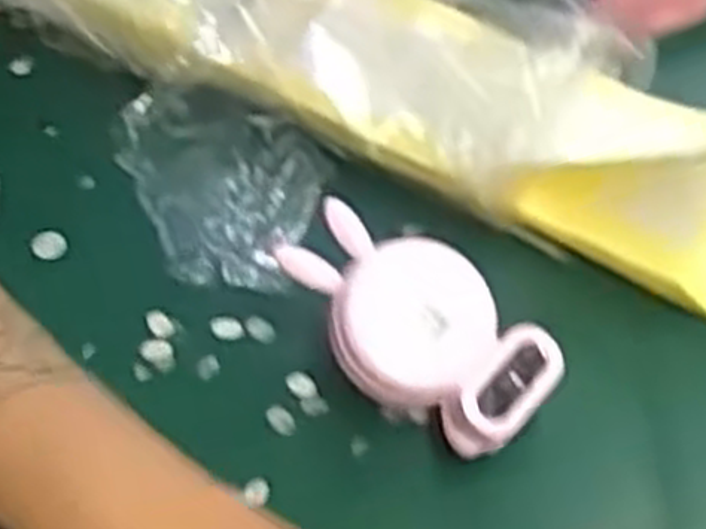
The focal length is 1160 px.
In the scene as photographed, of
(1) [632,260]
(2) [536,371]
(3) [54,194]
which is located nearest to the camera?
(2) [536,371]

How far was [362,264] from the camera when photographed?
371mm

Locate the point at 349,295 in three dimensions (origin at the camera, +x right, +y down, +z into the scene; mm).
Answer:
(-1, 10, 368)

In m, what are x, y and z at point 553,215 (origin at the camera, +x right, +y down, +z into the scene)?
(0.069, -0.017, 0.391)

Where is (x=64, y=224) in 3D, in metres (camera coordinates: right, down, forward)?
(-0.102, -0.014, 0.424)

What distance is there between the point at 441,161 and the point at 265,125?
0.212ft

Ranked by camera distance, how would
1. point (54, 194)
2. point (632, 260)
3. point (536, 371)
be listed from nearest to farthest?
point (536, 371) → point (632, 260) → point (54, 194)

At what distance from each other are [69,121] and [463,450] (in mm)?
201

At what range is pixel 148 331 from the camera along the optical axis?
39.9 cm

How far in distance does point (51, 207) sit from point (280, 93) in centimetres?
9.2

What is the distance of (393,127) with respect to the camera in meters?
0.41

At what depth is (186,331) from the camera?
1.308 feet

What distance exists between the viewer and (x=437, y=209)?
0.41 meters

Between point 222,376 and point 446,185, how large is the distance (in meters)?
0.10

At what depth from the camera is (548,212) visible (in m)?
0.39

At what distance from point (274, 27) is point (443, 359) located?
0.15m

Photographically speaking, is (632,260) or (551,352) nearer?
(551,352)

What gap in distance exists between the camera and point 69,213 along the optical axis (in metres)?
0.43

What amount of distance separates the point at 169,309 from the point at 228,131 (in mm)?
64

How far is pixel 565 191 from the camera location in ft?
1.28

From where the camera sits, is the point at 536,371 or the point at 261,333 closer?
the point at 536,371

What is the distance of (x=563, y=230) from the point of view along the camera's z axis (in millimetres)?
392

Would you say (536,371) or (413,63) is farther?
(413,63)
